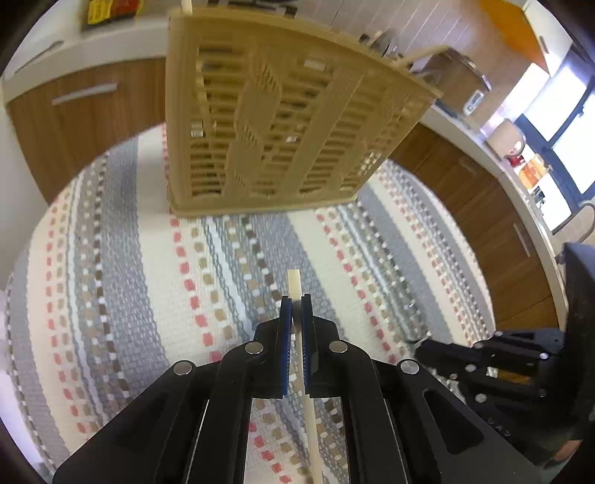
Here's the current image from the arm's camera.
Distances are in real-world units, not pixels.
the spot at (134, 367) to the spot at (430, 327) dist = 25.9 centimeters
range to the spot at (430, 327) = 19.7 centimeters
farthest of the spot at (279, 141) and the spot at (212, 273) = The spot at (212, 273)
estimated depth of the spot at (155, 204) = 16.0 centimeters
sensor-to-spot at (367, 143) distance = 15.7 centimeters
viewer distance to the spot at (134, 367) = 10.3 centimeters
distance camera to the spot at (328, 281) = 18.2 centimeters
